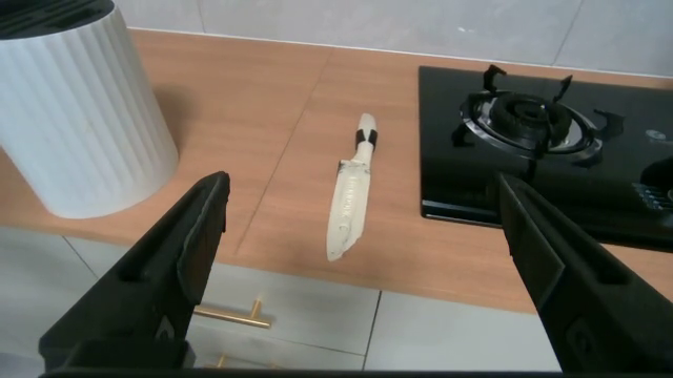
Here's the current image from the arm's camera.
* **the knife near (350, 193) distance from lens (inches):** 15.9
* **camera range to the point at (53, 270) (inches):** 17.6
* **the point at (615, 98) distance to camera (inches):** 24.7
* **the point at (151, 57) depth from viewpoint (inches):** 26.7
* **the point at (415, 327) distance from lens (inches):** 16.9
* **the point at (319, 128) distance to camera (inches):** 20.4
